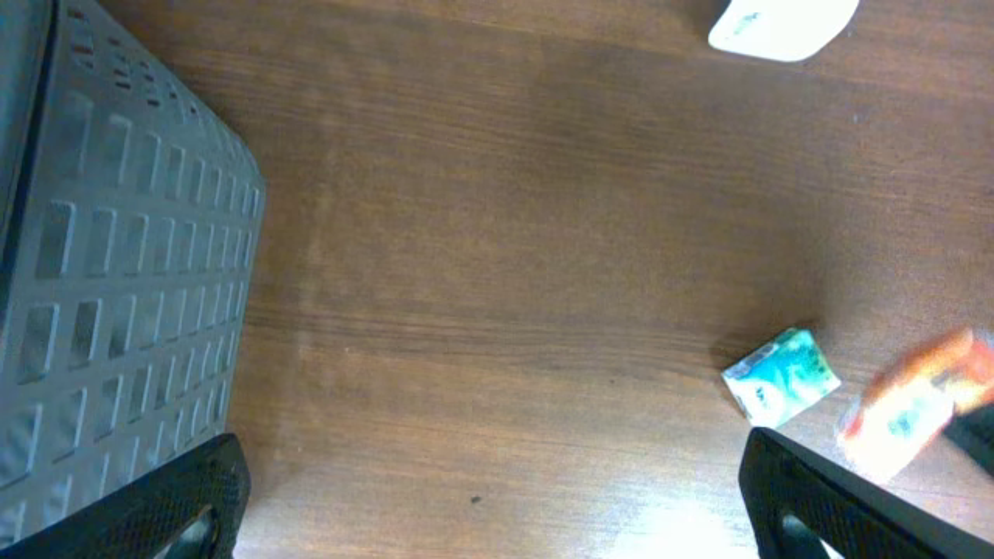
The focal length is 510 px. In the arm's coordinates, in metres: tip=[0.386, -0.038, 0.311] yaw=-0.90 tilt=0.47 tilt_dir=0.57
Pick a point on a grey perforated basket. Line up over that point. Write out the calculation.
Grey perforated basket: at (132, 193)
Going straight down, the gripper lands at: (478, 326)
Gap right in the picture ≈ -0.151 m
Gap up in the picture ≈ 0.070 m
Picture right, in the arm's axes = (cos(yaw), sin(yaw)) = (cos(-0.90), sin(-0.90)) = (0.622, -0.783)
Picture up, in the arm's axes = (-sin(yaw), cos(yaw)) = (0.783, 0.622)
Move = gap right × picture right + gap up × picture up = -0.151 × (0.622, -0.783) + 0.070 × (0.783, 0.622) = (-0.039, 0.162) m
Target = tip + move = (0.386, -0.038) + (-0.039, 0.162) = (0.347, 0.124) m
Length of the move = √((-0.039)² + 0.162²) = 0.167 m
Lined up already (within 0.02 m)? 0.167 ≥ 0.02, so no
